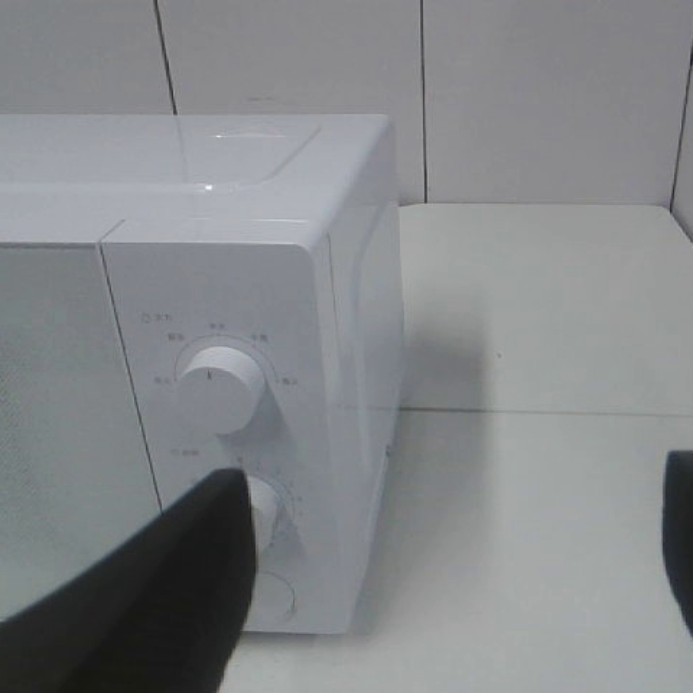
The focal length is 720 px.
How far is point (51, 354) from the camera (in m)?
0.325
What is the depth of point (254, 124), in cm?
49.0
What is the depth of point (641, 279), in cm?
84.5
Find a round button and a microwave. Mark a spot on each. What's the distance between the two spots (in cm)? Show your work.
Round button: pixel (221, 383), depth ≈ 31.6 cm
Microwave: pixel (195, 285), depth ≈ 30.8 cm
Difference across the image ≈ 4.3 cm
Depth difference = 31.6 - 30.8 = 0.8 cm
Straight-line distance = sqrt(difference across the image^2 + depth difference^2) = sqrt(4.3^2 + 0.8^2) = 4.4 cm
